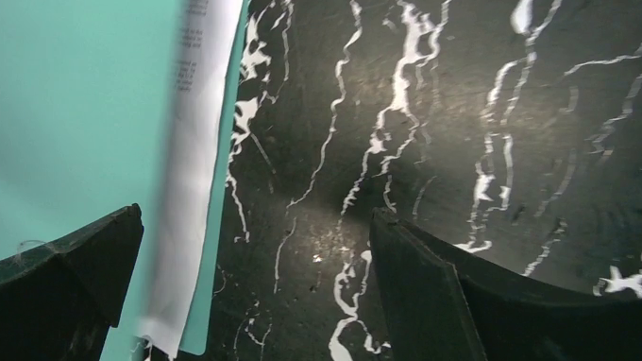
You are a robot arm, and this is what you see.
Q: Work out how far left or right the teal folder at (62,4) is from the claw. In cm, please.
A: left: 14.7 cm
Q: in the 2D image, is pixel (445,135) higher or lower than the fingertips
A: higher
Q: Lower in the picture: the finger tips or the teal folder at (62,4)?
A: the finger tips
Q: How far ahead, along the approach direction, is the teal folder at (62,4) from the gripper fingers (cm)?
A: approximately 20.9 cm
